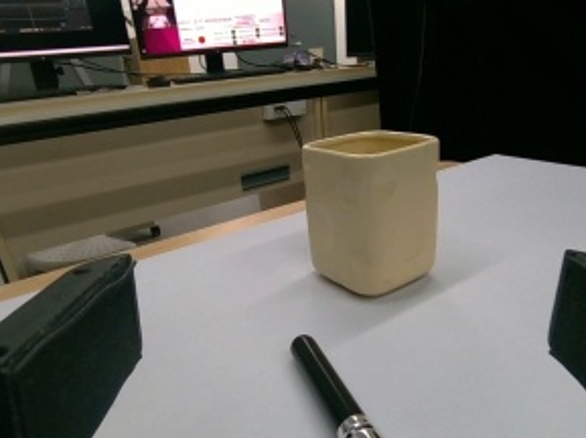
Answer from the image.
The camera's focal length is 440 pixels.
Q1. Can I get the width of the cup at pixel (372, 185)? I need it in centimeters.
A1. 9.9

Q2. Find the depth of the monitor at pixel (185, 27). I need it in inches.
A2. 67.5

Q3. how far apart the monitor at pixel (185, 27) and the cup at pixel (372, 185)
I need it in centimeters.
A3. 170.6

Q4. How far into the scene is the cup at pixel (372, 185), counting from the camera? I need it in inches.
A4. 11.6

